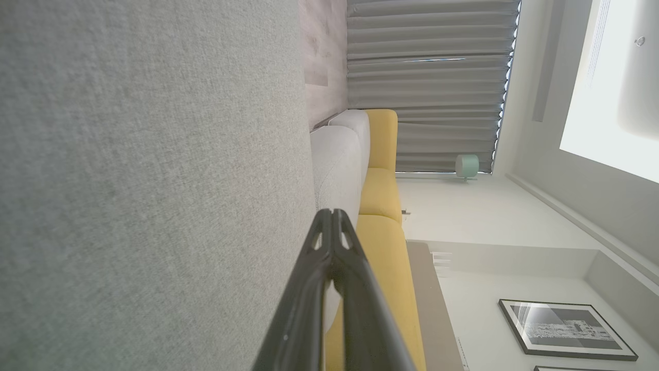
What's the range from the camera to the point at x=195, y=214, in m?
From the viewpoint of this photo, the point at x=195, y=214 is 0.146 metres away.
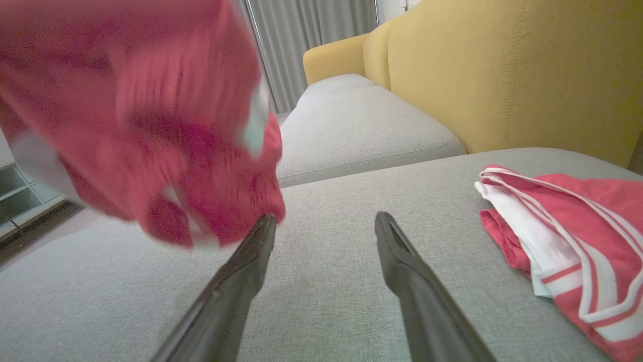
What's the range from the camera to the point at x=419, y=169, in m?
From the viewpoint of this photo, the point at x=419, y=169 is 0.383 metres away.
